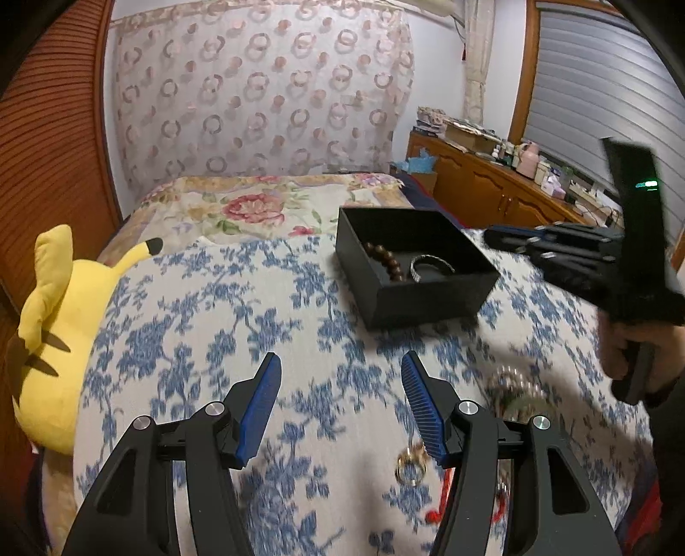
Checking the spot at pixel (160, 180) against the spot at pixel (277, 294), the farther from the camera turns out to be the spot at pixel (160, 180).
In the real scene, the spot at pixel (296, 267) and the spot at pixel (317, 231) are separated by 24.9 inches, point to point.
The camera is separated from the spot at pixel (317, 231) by 34.9 inches.
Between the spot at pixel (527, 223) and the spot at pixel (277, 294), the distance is 57.4 inches.
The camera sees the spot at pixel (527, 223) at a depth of 45.3 inches.
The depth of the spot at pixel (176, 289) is 9.3 inches.
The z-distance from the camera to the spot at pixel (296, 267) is 11.0 inches.
